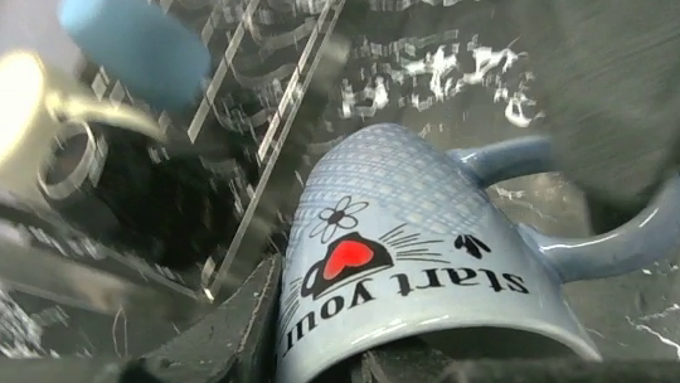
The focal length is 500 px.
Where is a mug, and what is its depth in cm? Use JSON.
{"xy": [11, 112], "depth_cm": 35.1}
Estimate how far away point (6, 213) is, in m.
0.466
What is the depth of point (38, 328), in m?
0.508
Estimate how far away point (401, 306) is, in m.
0.085
